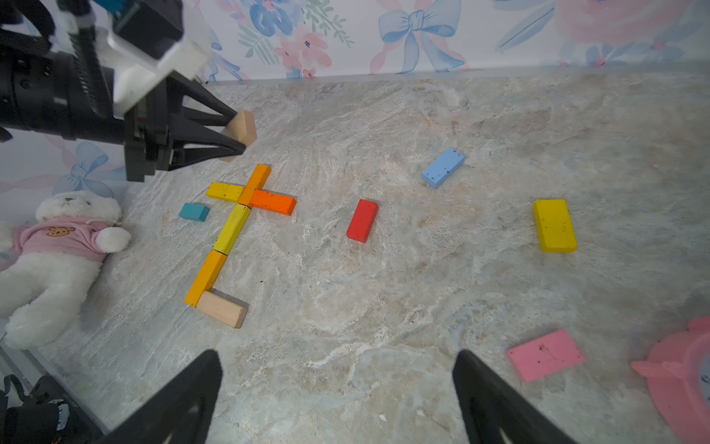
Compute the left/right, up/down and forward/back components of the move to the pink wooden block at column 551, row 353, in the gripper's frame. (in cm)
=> It's 21.8 cm right, 14.1 cm down and 11.2 cm forward in the gripper's frame.
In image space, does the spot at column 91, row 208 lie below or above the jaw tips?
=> In the picture, the spot at column 91, row 208 is above the jaw tips.
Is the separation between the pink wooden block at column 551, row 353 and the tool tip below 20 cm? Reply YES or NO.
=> NO.
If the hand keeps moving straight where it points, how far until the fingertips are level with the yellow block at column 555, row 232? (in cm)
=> Roughly 20.4 cm.
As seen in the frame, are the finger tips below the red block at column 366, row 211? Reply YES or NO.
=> YES.
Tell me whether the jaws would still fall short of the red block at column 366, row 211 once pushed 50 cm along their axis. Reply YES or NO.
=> NO.
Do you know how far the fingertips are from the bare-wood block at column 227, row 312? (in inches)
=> Around 13.6 in, I'd say.
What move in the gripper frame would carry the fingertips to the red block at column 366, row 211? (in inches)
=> The TCP reaches the red block at column 366, row 211 after a tool-frame translation of 1.5 in right, 2.8 in down and 11.4 in forward.
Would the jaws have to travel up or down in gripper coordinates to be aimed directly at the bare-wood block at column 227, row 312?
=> In the tool frame, the vertical direction toward the bare-wood block at column 227, row 312 is down.
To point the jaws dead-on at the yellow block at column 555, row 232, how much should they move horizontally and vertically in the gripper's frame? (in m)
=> To line the gripper up with the yellow block at column 555, row 232 in its own frame, it should move 0.261 m right and 0.057 m down.
